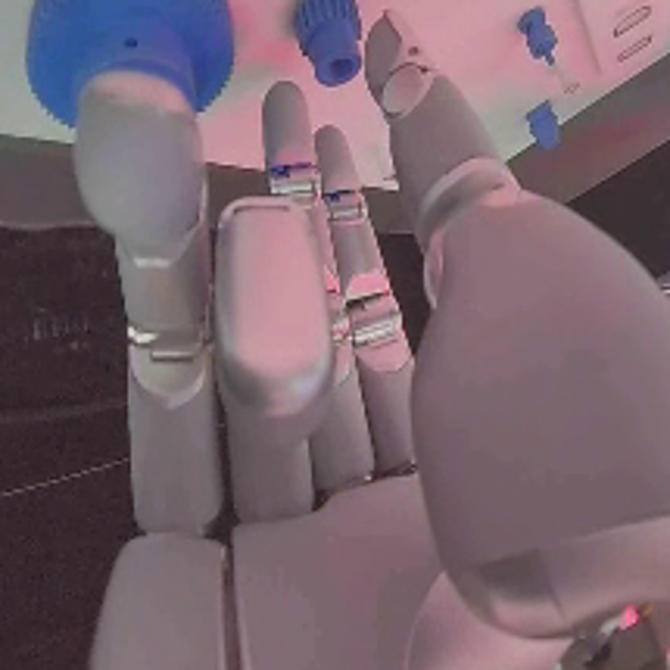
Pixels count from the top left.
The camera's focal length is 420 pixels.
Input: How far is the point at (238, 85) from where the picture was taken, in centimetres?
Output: 15cm
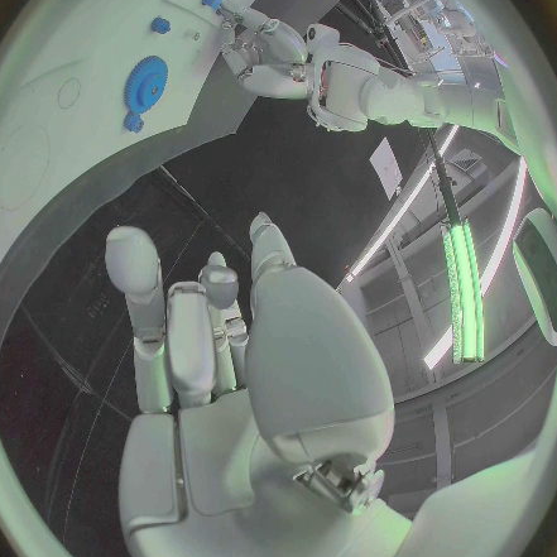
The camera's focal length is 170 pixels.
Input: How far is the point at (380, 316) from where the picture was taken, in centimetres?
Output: 261cm
